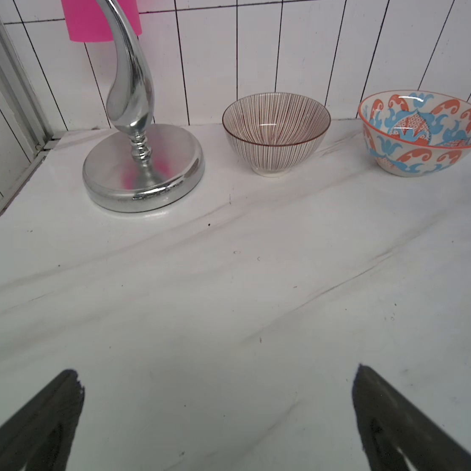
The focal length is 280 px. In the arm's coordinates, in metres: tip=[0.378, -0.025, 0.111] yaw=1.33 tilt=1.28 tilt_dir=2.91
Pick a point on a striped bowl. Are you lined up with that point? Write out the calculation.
Striped bowl: at (276, 132)
Going straight down, the gripper lands at: (214, 446)
Gap right in the image ≈ 0.086 m
Gap up in the image ≈ 0.289 m
Image right, in the arm's axes = (cos(yaw), sin(yaw)) = (cos(1.33), sin(1.33)) = (0.238, 0.971)
Image up, in the arm's axes = (-sin(yaw), cos(yaw)) = (-0.971, 0.238)
Move = gap right · image right + gap up · image up = 0.086 · (0.238, 0.971) + 0.289 · (-0.971, 0.238) = (-0.260, 0.152) m
Target = tip + move = (0.378, -0.025) + (-0.260, 0.152) = (0.118, 0.127) m
Distance to move = √((-0.260)² + 0.152²) = 0.301 m
Lined up (within 0.02 m)? 0.301 ≥ 0.02, so no
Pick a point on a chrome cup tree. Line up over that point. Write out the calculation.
Chrome cup tree: at (141, 169)
Going straight down, the gripper lands at: (214, 446)
Gap right in the image ≈ -0.074 m
Gap up in the image ≈ 0.236 m
Image right, in the arm's axes = (cos(yaw), sin(yaw)) = (cos(1.33), sin(1.33)) = (0.238, 0.971)
Image up, in the arm's axes = (-sin(yaw), cos(yaw)) = (-0.971, 0.238)
Move = gap right · image right + gap up · image up = -0.074 · (0.238, 0.971) + 0.236 · (-0.971, 0.238) = (-0.247, -0.016) m
Target = tip + move = (0.378, -0.025) + (-0.247, -0.016) = (0.131, -0.041) m
Distance to move = √((-0.247)² + (-0.016)²) = 0.248 m
Lined up to begin with (within 0.02 m)? 0.248 ≥ 0.02, so no
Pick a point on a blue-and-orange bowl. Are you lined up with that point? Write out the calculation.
Blue-and-orange bowl: at (425, 132)
Going straight down, the gripper lands at: (214, 446)
Gap right in the image ≈ 0.254 m
Gap up in the image ≈ 0.273 m
Image right, in the arm's axes = (cos(yaw), sin(yaw)) = (cos(1.33), sin(1.33)) = (0.238, 0.971)
Image up, in the arm's axes = (-sin(yaw), cos(yaw)) = (-0.971, 0.238)
Move = gap right · image right + gap up · image up = 0.254 · (0.238, 0.971) + 0.273 · (-0.971, 0.238) = (-0.205, 0.312) m
Target = tip + move = (0.378, -0.025) + (-0.205, 0.312) = (0.173, 0.287) m
Distance to move = √((-0.205)² + 0.312²) = 0.373 m
Lined up (within 0.02 m)? 0.373 ≥ 0.02, so no
